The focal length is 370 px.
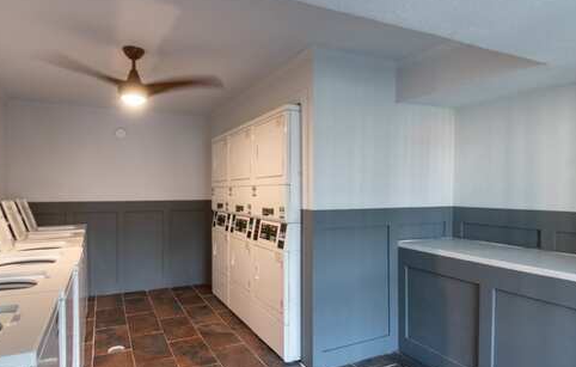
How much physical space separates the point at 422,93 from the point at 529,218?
1228 mm

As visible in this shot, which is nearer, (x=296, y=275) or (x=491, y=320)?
(x=491, y=320)

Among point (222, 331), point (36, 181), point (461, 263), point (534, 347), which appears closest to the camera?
point (534, 347)

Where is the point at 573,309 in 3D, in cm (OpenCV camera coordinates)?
(149, 66, 197)

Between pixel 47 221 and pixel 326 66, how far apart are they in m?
3.77

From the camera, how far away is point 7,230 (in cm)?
291

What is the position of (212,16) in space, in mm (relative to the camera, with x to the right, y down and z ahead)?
(-456, -996, 2272)

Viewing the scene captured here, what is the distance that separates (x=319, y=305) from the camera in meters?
2.72

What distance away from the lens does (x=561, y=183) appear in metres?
2.67

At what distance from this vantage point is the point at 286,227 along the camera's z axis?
2.85 m

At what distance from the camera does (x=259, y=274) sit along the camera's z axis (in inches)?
128

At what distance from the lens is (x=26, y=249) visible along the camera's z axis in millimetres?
2582

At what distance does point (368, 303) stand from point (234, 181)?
5.82ft

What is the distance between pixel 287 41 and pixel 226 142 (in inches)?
64.1

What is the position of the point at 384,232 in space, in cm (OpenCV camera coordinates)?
(77, 40, 303)

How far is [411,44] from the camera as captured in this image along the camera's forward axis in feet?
8.96

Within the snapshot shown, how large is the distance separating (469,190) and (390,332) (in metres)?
1.40

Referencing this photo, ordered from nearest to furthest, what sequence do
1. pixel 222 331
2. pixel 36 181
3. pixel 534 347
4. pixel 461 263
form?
1. pixel 534 347
2. pixel 461 263
3. pixel 222 331
4. pixel 36 181

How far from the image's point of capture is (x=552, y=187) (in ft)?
8.93

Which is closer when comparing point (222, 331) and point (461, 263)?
point (461, 263)

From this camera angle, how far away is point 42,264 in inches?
81.7

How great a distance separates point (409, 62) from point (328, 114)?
0.82 metres

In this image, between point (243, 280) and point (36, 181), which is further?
point (36, 181)
